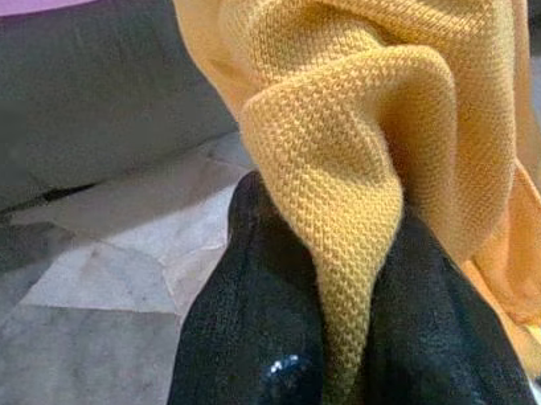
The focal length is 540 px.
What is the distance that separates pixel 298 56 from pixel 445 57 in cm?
2.1

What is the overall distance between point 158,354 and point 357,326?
2.773ft

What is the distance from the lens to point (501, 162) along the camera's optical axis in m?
0.085

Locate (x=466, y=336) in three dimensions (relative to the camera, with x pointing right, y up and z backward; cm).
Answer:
(2.1, -1.4, -5.7)

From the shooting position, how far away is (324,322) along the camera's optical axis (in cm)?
6.3

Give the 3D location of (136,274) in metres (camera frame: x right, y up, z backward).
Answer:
(-0.230, -0.123, -0.940)

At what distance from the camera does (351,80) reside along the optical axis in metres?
0.062

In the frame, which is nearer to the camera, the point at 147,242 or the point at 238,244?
the point at 238,244

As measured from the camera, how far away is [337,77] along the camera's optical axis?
0.062 metres

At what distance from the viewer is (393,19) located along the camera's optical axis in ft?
0.220

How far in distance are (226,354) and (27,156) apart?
926mm

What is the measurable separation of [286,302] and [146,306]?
2.901ft

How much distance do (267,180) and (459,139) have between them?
0.116ft

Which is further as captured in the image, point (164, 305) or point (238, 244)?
point (164, 305)

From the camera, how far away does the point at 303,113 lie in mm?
62

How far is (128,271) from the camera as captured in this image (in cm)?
94.5

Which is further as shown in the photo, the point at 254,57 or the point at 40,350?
the point at 40,350

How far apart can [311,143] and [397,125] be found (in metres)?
0.016

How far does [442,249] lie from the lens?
0.067m

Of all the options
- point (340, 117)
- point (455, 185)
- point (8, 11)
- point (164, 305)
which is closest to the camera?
point (340, 117)

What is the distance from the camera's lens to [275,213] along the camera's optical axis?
70mm

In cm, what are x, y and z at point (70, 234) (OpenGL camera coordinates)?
(-37.5, -5.9, -101.9)

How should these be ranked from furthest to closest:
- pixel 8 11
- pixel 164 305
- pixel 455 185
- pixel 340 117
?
pixel 164 305
pixel 8 11
pixel 455 185
pixel 340 117
